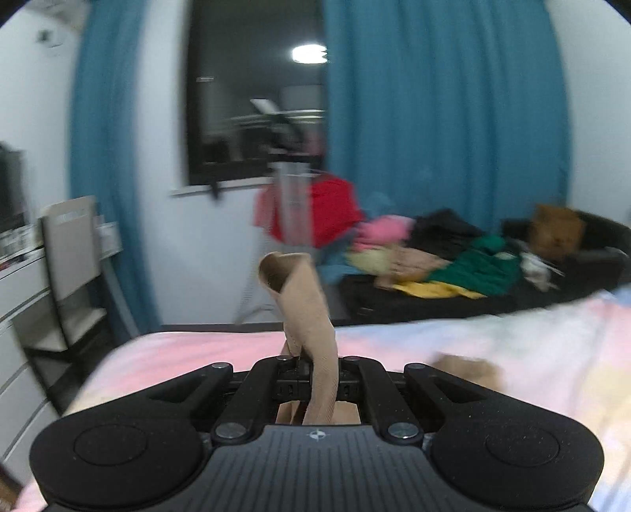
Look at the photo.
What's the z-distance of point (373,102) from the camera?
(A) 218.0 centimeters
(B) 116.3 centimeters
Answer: (B)
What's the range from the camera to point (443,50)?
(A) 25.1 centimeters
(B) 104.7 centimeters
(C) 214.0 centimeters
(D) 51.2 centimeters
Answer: (B)
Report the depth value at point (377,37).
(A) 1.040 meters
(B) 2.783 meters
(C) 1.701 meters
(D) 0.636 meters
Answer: (A)
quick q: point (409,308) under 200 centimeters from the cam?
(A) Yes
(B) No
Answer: (A)
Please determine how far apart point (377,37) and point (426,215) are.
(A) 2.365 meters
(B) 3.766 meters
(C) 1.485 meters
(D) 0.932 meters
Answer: (D)
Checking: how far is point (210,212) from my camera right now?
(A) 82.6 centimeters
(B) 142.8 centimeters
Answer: (B)
